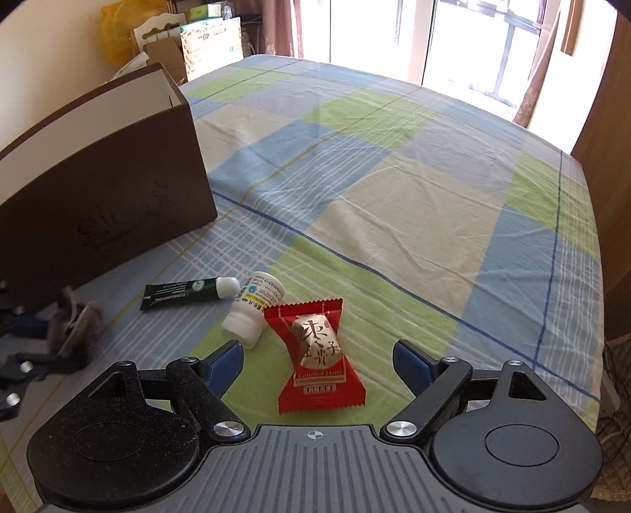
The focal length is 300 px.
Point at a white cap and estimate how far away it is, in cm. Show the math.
Position in the image: (239, 326)
Opposite edges: (226, 316), (259, 335)
Span in the image = √((259 - 226)² + (335 - 316)²) = 38 px
Real span ≈ 2.4 cm
Depth = focal length · real span / span in the image = 300 · 2.4 / 38 = 18.9 cm
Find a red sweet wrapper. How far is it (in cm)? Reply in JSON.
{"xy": [325, 382], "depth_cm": 16.0}
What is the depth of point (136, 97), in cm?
30.7
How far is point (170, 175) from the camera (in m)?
0.205
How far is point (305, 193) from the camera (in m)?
0.283
